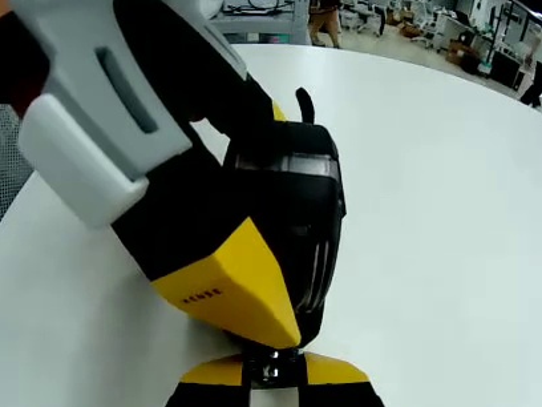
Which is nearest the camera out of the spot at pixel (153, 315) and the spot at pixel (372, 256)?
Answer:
spot at pixel (153, 315)
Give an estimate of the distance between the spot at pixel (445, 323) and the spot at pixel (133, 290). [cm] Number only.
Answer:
18.6
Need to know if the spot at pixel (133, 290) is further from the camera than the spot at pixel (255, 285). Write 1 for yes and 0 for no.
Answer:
1
